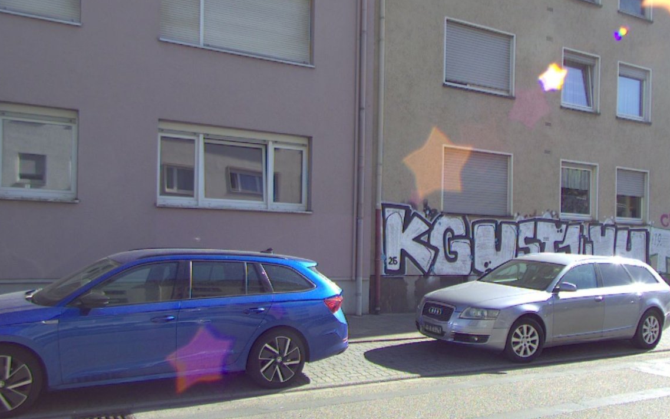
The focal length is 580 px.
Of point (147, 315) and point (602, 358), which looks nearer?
point (147, 315)

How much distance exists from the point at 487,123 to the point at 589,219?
413cm

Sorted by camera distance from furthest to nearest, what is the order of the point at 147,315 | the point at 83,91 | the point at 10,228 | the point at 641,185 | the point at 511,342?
1. the point at 641,185
2. the point at 83,91
3. the point at 10,228
4. the point at 511,342
5. the point at 147,315

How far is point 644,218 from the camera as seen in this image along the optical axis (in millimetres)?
16199

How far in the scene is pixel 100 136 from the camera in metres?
9.76

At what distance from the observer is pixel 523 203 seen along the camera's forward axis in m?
14.1

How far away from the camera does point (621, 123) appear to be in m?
15.8

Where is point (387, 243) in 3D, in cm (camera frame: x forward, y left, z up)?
(1227, -112, -69)

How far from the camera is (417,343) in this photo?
885 cm

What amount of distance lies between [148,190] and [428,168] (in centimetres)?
597

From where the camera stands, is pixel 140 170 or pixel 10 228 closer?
pixel 10 228

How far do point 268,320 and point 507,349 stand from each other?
12.3 feet

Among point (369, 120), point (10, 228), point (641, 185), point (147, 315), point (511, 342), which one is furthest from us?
point (641, 185)

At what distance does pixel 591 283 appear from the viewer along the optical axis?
8.83 m

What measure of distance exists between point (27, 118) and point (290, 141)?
4529 mm

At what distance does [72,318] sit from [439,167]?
9.14 m

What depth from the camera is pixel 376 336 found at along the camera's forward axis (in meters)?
9.23

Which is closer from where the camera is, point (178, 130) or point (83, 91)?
point (83, 91)

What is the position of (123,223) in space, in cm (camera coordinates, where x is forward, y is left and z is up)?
(989, 356, -23)

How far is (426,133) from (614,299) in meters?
5.41

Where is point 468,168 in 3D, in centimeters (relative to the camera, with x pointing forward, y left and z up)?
(1350, -310, 92)

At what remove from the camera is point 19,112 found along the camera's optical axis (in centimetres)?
945

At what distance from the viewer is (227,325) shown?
20.2 ft
